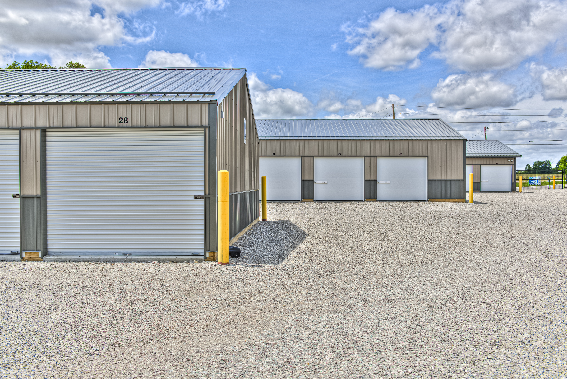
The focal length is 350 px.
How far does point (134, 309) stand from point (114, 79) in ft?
22.2

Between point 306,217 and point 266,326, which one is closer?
point 266,326

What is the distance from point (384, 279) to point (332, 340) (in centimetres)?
228

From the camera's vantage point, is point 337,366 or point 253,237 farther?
point 253,237

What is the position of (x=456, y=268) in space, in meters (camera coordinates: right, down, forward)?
(2.90, 1.33, 5.88)

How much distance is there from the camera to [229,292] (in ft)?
15.5

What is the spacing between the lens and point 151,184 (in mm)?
6774

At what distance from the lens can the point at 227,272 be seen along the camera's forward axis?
5.74 metres

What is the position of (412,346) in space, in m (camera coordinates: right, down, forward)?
(1.15, 1.41, 3.14)

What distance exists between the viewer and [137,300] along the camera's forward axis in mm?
4395

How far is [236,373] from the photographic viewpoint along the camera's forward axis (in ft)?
8.96

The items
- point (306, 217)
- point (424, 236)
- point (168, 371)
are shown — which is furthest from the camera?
point (306, 217)

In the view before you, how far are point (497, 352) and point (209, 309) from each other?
2915mm

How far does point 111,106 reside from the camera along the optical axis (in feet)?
21.9

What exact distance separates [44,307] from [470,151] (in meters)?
32.5

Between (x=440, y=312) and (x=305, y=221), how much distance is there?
7926 mm

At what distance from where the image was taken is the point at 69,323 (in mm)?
3688

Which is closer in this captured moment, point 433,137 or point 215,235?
point 215,235

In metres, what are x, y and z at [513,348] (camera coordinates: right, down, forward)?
(2.05, 1.41, 3.13)

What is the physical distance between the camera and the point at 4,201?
682 centimetres

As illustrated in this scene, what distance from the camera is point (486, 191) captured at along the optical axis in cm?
2953

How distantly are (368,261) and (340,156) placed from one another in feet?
46.1

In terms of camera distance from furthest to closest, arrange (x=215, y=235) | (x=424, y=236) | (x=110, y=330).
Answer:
(x=424, y=236) → (x=215, y=235) → (x=110, y=330)
